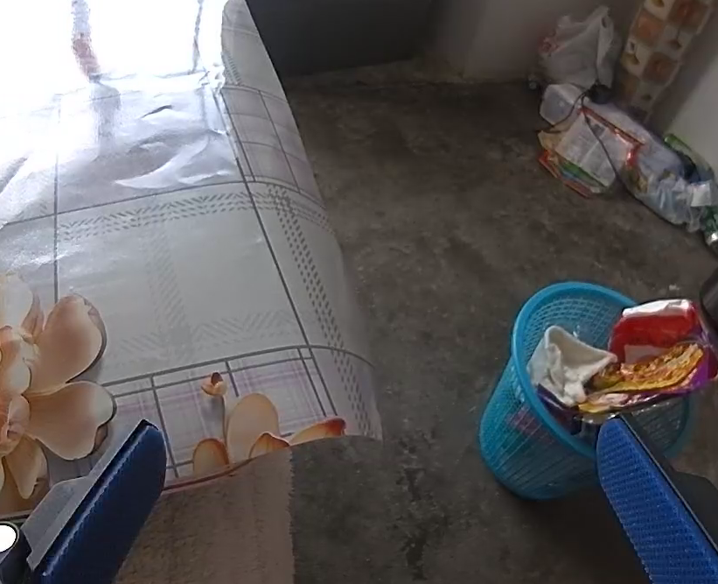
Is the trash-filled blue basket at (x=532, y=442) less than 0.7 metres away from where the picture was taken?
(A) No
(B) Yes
(B) Yes
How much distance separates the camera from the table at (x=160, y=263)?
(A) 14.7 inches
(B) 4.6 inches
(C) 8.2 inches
(C) 8.2 inches
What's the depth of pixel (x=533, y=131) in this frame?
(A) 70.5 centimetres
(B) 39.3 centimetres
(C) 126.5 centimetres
(C) 126.5 centimetres
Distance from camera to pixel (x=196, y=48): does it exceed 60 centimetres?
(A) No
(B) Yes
(A) No
